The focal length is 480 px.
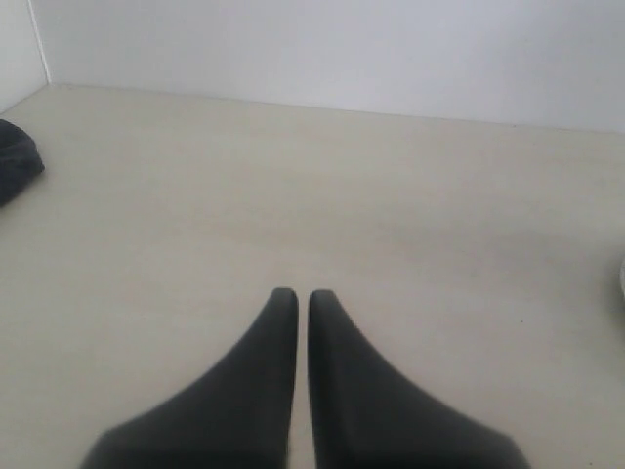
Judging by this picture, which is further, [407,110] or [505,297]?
[407,110]

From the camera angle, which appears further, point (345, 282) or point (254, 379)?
point (345, 282)

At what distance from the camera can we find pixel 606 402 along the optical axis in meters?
0.31

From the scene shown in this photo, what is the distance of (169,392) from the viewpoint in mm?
302

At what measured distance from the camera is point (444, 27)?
59.8cm

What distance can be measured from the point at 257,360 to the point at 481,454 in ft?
0.13

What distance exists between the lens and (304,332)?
0.10 metres

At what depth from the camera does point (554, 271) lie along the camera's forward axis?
1.363 feet

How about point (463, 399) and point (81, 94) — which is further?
point (81, 94)

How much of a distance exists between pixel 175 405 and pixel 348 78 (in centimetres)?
63.3

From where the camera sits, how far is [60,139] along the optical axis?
573 millimetres

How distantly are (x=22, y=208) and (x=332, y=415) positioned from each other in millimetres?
478

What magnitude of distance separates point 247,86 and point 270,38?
0.08 m

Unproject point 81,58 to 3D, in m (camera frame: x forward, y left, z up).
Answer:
(0.694, 0.327, 0.221)

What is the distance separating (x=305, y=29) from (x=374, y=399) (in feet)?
2.02

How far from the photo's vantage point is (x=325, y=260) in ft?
1.35

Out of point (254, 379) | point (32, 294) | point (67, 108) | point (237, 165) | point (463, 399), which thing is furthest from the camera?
point (67, 108)

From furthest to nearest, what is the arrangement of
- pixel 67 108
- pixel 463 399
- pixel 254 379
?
pixel 67 108 → pixel 463 399 → pixel 254 379

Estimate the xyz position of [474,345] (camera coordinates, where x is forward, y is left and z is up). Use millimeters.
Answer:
(344, -116, -94)

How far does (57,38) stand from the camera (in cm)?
67.9

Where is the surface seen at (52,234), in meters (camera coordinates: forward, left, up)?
(0.425, 0.226, -0.020)

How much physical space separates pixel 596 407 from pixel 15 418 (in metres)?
0.35

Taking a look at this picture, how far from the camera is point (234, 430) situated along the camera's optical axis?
0.06 m
